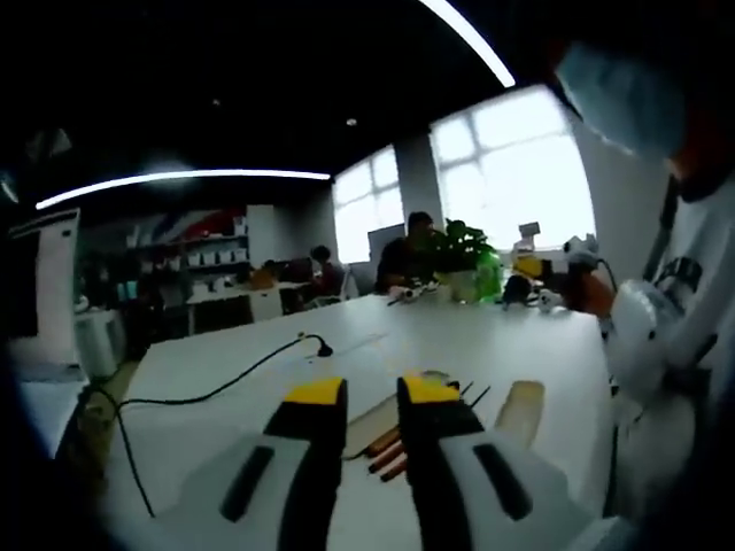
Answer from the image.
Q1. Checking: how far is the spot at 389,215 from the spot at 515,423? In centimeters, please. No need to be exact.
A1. 347 cm.

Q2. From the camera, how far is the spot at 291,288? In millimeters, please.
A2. 3252 mm.

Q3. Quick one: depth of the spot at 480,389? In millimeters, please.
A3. 322 mm.

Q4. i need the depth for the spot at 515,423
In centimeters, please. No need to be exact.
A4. 22 cm.

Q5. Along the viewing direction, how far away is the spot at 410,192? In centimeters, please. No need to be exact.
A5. 317 cm.

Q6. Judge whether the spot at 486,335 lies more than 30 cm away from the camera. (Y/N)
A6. Y.

